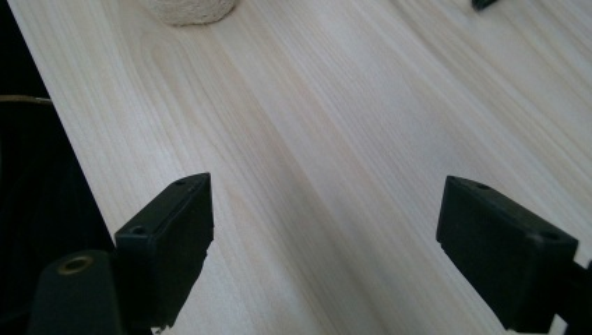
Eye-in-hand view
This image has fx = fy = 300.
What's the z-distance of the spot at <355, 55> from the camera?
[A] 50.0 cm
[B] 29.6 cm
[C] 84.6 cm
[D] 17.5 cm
D

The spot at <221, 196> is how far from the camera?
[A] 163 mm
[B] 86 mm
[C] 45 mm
A

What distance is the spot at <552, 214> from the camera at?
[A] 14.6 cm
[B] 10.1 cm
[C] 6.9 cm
A

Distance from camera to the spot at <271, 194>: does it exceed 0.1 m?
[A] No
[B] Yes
B

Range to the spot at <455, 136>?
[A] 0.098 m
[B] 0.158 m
B

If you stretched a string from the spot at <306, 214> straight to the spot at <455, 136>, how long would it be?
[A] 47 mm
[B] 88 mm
B

